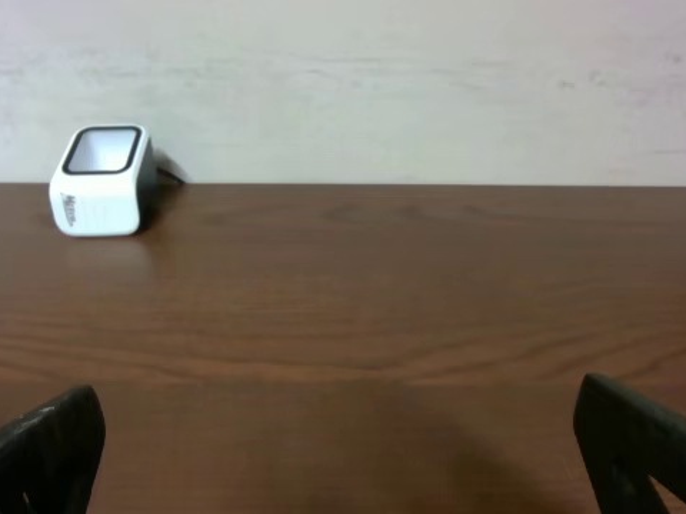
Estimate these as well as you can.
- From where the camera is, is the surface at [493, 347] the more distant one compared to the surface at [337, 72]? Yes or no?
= no
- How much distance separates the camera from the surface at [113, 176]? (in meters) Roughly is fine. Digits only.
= 0.46
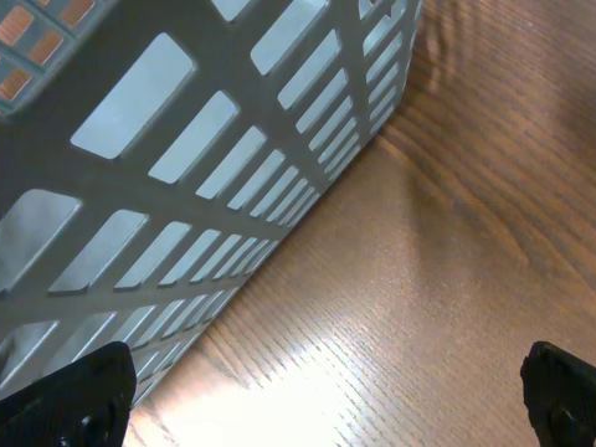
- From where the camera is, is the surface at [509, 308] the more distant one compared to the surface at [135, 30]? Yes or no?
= yes
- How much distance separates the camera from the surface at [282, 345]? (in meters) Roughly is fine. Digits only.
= 0.28
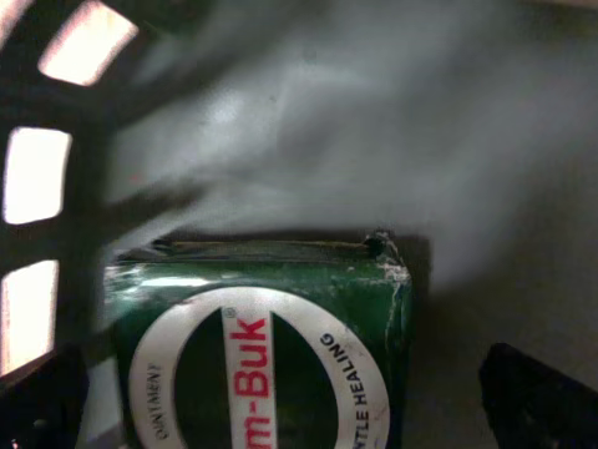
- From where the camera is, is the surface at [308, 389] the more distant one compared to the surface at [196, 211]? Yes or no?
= no
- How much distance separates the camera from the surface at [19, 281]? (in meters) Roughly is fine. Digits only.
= 0.08
